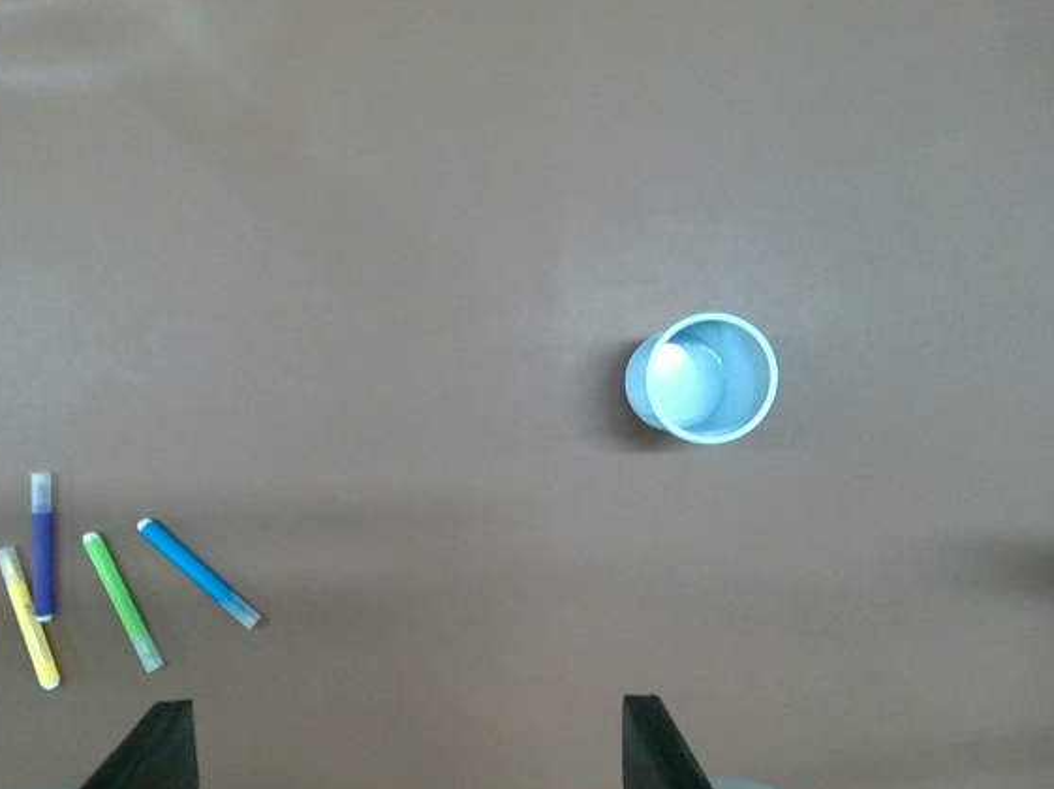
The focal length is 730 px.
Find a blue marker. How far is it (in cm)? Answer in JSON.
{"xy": [162, 540], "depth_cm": 61.9}
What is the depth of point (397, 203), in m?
0.60
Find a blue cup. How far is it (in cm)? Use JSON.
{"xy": [701, 380], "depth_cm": 57.0}
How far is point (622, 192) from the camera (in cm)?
58.1
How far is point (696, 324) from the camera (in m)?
0.50
